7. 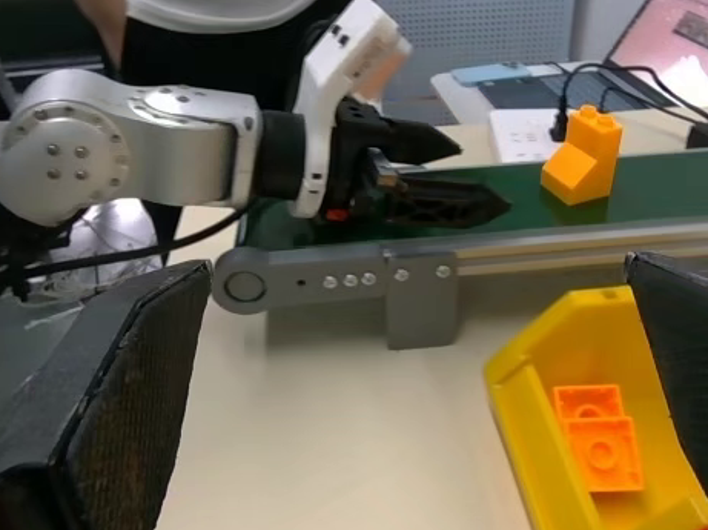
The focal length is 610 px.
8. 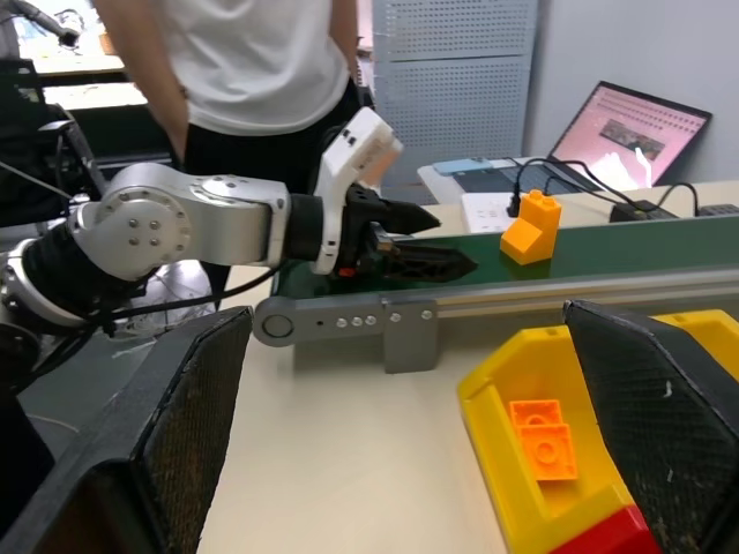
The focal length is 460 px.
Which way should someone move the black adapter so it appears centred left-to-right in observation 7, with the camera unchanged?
left
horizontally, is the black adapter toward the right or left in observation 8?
right
